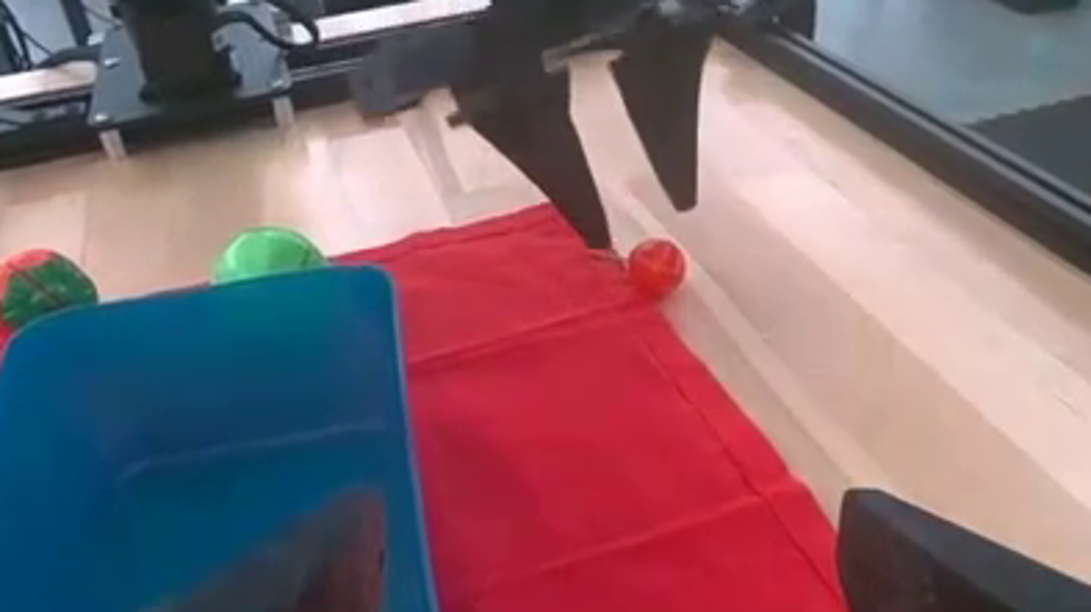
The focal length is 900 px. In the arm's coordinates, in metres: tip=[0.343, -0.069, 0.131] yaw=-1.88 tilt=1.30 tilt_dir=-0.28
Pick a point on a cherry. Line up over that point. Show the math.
Cherry: at (652, 261)
Where the gripper would land: below the image
Gap right in the image ≈ 0.027 m
Gap up in the image ≈ 0.272 m
Image right, in the arm's axes = (cos(yaw), sin(yaw)) = (cos(-1.88), sin(-1.88)) = (-0.304, -0.953)
Image up, in the arm's axes = (-sin(yaw), cos(yaw)) = (0.953, -0.304)
Move = gap right × image right + gap up × image up = 0.027 × (-0.304, -0.953) + 0.272 × (0.953, -0.304) = (0.251, -0.108) m
New position = tip + move = (0.343, -0.069) + (0.251, -0.108) = (0.594, -0.177) m
Length of the move = √(0.251² + (-0.108)²) = 0.273 m
Lined up already (within 0.02 m)? 0.273 ≥ 0.02, so no
